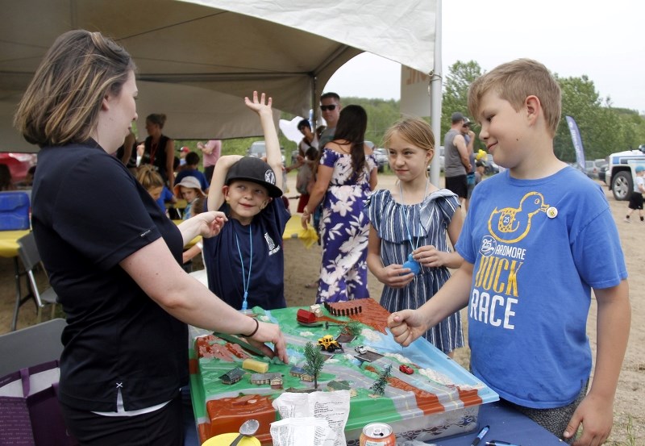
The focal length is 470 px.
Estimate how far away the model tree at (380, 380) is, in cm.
105.9
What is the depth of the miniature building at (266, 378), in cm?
108.9
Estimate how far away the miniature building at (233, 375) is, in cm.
109.9
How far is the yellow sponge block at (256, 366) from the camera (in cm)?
114.5
